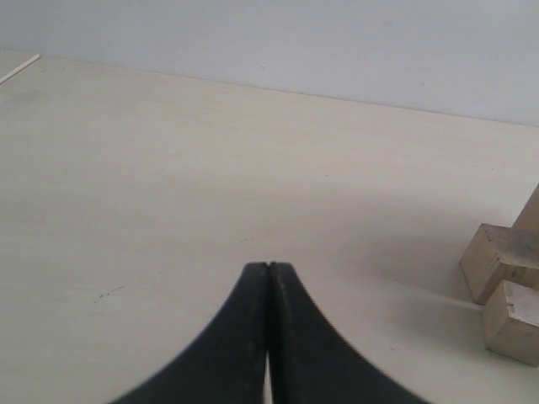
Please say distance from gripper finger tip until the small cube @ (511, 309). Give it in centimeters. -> 25.7 cm
